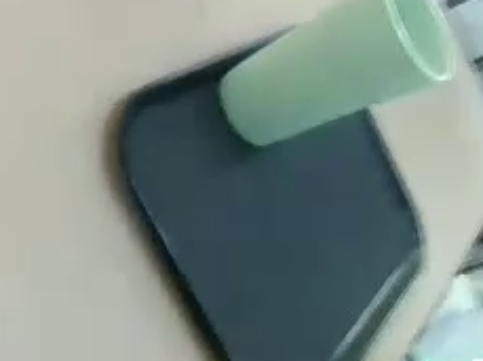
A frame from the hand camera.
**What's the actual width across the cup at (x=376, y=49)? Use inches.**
approximately 2.8 inches

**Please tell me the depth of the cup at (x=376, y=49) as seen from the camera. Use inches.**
approximately 18.9 inches

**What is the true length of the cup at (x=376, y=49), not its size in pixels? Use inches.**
approximately 6.9 inches

